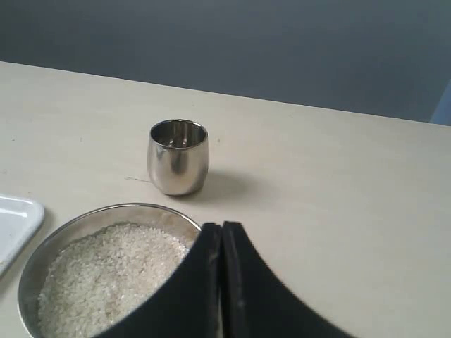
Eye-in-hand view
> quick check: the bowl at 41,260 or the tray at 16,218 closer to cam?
Comparing the bowl at 41,260 and the tray at 16,218, the smaller distance from the camera belongs to the bowl.
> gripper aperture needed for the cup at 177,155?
The real-world width of the cup at 177,155 is close to 0.069 metres.
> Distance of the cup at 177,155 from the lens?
The cup at 177,155 has a depth from the camera of 0.377 metres.
